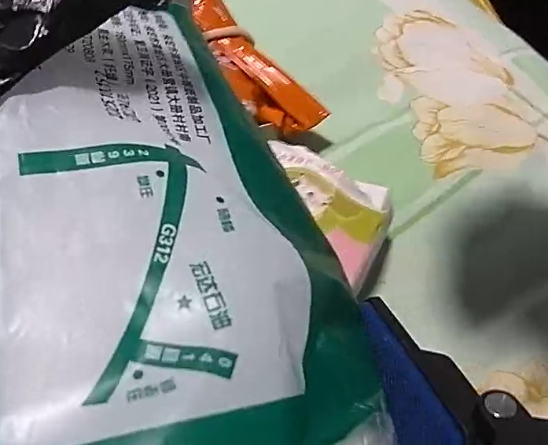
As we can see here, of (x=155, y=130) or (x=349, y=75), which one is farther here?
(x=349, y=75)

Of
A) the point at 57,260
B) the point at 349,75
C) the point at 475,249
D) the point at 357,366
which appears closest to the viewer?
the point at 57,260

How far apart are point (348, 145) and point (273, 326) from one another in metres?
0.13

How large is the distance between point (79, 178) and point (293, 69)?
162 mm

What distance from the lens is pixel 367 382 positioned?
0.307ft

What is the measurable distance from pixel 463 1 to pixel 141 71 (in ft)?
0.82

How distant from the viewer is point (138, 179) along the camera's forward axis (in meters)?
0.09

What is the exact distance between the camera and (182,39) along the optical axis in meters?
0.14

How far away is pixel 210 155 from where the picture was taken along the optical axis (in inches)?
3.95

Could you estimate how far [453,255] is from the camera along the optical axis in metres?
0.17

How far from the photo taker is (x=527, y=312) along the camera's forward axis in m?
0.16

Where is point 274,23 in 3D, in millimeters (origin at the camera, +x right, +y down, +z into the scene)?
(3, -104, 242)

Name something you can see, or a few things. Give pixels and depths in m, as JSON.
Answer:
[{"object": "orange wrapper", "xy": [235, 46], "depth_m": 0.182}, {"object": "large green-and-white plastic pack", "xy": [141, 321], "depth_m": 0.072}, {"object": "green floral cloth", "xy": [510, 204], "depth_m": 0.187}]

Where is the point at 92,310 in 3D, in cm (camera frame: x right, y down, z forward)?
(-2.7, 1.4, 7.0)

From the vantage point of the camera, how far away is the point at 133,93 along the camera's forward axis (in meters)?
0.10

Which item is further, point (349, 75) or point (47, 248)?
point (349, 75)

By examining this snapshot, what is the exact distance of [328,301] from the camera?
9.3cm

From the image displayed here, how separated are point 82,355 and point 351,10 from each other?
0.24 metres
